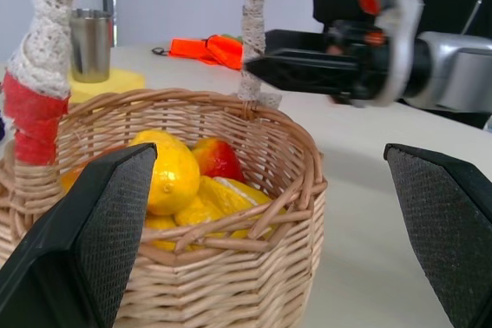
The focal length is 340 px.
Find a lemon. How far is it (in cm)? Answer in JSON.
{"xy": [172, 174], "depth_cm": 23.0}
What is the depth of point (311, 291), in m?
0.235
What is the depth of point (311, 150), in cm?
21.1
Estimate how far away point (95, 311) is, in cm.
6.5
